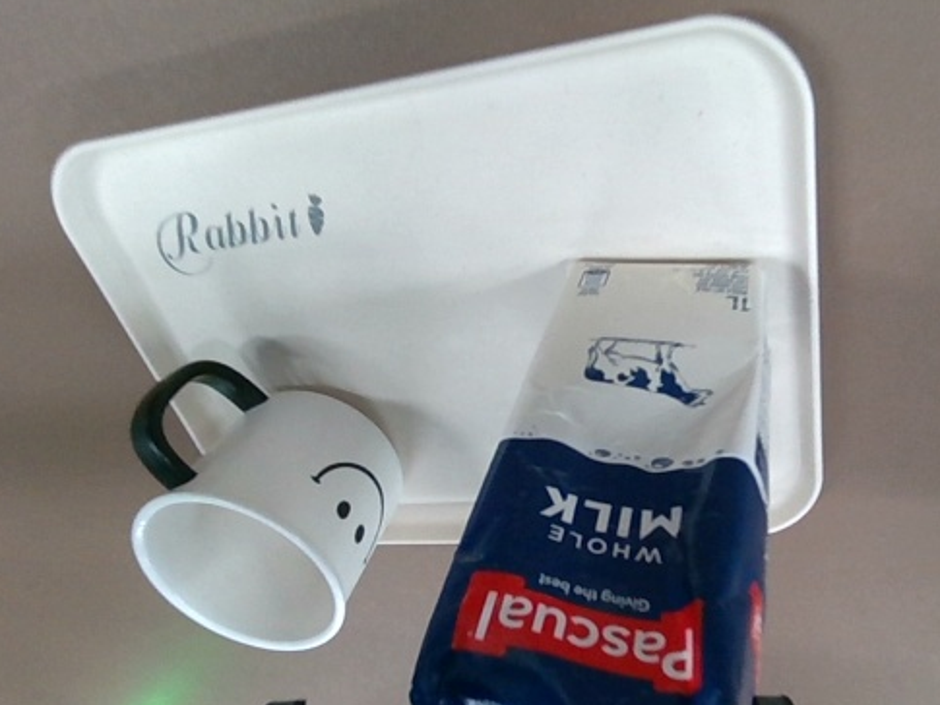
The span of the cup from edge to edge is 9.5 cm.
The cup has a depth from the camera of 35.1 cm.
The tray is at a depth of 31.1 cm.
